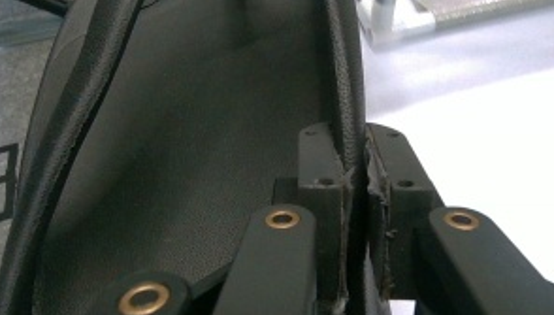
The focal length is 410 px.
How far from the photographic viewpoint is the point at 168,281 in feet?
0.212

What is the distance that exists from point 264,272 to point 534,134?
16.9 centimetres

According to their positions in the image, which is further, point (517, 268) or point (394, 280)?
point (394, 280)

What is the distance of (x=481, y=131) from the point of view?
18.1 cm

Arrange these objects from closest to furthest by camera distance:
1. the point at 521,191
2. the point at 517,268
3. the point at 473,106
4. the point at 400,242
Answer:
1. the point at 517,268
2. the point at 400,242
3. the point at 521,191
4. the point at 473,106

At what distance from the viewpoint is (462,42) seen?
208 mm

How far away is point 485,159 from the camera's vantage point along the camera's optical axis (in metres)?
0.174

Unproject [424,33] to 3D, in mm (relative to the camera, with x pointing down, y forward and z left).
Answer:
(-67, 212, -79)

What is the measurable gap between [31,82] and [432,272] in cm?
123.1

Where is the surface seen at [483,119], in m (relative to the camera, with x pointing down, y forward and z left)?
(-0.018, 0.184, -0.098)

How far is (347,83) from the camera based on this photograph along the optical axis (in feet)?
0.353

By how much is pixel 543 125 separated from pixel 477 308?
0.163 metres

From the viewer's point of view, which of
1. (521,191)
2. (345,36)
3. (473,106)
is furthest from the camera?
(473,106)

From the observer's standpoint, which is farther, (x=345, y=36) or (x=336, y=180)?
(x=345, y=36)

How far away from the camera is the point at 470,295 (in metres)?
0.056

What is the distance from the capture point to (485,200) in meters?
0.165

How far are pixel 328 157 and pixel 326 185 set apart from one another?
0.45 inches

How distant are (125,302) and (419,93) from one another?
0.170 metres

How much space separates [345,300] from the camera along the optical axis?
8.8 cm

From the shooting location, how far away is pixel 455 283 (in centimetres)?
6.1

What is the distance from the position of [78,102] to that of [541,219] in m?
0.171

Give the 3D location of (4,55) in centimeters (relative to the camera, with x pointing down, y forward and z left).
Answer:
(-26.6, 115.6, 70.7)

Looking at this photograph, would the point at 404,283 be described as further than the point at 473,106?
No
